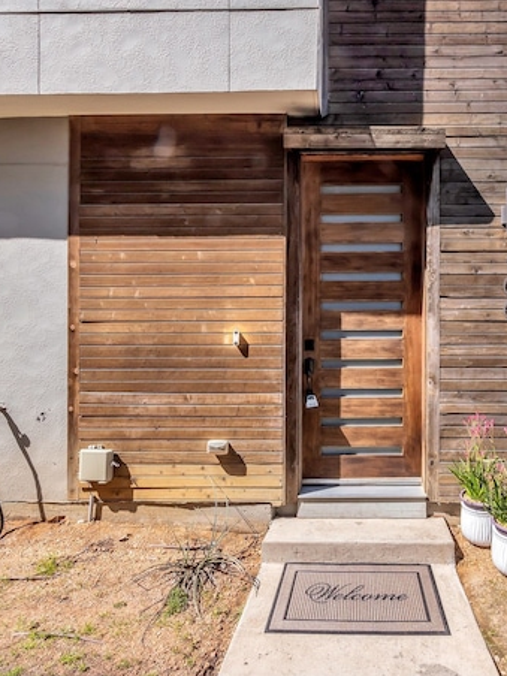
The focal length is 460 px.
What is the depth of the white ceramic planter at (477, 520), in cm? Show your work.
Opposite edges: (462, 492), (489, 548)
Real size ≈ 39.4 cm
Apparent size = √((489 − 462)² + (548 − 492)²) = 62 px
Depth = focal length × real size / apparent size = 460 × 39.4 / 62 = 292.3 cm
